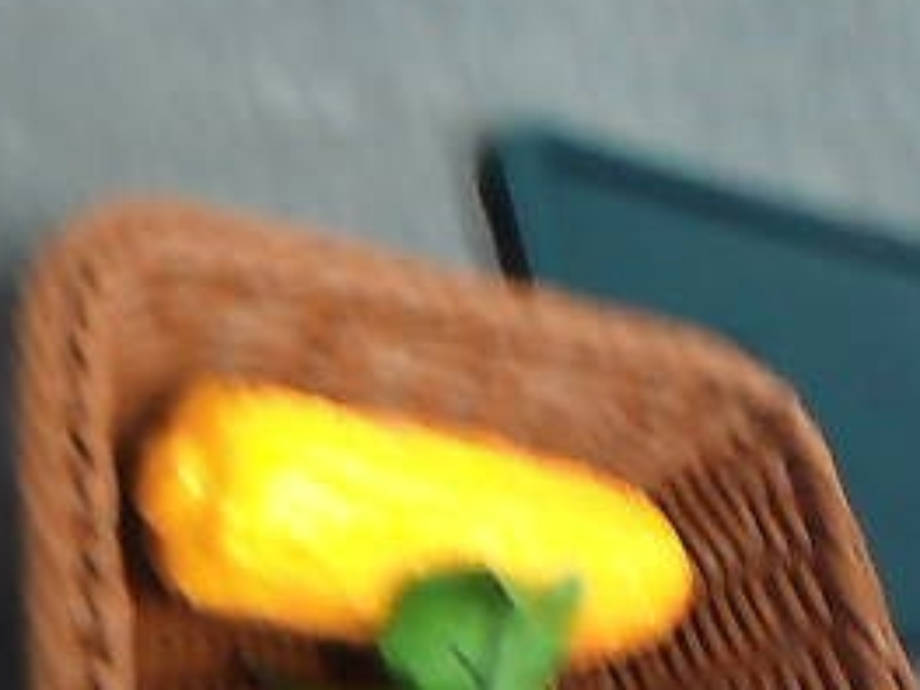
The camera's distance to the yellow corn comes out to 11 inches.
